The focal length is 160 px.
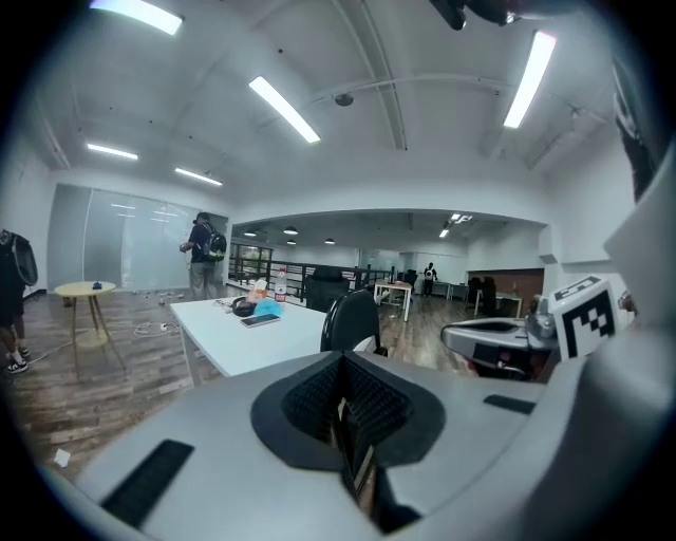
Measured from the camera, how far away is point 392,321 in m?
3.08

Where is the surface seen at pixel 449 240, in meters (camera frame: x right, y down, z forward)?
(4.205, -1.283, 5.490)

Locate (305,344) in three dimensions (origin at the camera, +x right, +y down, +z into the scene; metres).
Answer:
(-0.126, 0.253, 0.526)

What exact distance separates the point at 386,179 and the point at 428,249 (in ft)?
13.41

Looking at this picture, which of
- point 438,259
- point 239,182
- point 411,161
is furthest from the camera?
point 438,259

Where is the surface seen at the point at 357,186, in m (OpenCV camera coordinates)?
(0.321, -1.753, 2.984)

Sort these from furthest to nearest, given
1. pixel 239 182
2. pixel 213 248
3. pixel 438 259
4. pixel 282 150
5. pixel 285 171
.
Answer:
pixel 438 259
pixel 239 182
pixel 285 171
pixel 282 150
pixel 213 248

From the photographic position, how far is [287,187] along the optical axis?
374.2cm

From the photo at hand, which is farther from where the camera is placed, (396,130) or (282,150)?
(282,150)

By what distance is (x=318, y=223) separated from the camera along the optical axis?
545.4 centimetres

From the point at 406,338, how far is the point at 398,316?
1.21m

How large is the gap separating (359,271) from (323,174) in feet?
7.69

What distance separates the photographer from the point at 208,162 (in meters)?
3.29

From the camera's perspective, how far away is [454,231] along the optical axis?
5370 millimetres

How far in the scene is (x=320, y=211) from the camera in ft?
10.93

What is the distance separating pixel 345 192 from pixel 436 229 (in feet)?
14.54

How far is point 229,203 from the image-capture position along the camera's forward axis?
4478 mm

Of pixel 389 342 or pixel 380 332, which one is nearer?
pixel 389 342

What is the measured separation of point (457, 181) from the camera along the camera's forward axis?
7.237 ft

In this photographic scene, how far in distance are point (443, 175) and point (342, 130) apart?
204.8cm

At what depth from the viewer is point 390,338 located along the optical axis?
2289 mm

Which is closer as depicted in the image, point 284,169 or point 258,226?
point 284,169

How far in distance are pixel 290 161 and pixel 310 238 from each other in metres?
2.56
